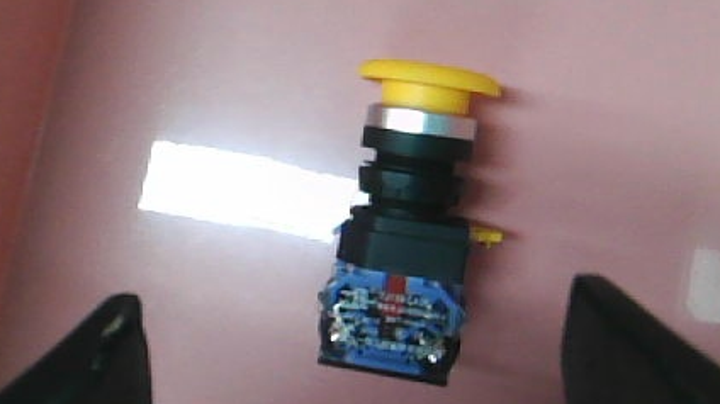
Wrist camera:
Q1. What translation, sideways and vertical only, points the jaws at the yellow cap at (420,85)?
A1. right 14 millimeters, up 5 millimeters

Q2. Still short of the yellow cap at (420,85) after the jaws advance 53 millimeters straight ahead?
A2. yep

